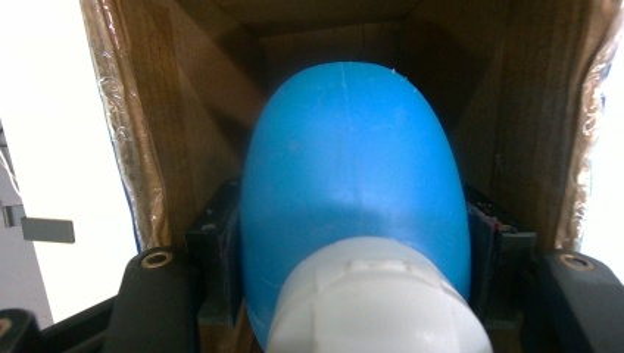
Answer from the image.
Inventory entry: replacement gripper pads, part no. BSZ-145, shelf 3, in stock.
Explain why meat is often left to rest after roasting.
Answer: Resting helps the meat hold on to its juices when it is cut.
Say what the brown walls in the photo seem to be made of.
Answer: The brown walls seem to be made of cardboard.
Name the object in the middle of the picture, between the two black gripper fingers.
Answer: A blue bottle with a white cap
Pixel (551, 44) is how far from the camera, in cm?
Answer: 9 cm
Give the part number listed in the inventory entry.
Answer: BSZ-145
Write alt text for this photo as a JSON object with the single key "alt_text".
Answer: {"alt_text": "A robot gripper holding a blue bottle with a white cap over an open cardboard box"}
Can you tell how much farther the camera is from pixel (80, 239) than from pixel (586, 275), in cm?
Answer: 23 cm
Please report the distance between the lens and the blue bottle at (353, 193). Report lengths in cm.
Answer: 7 cm
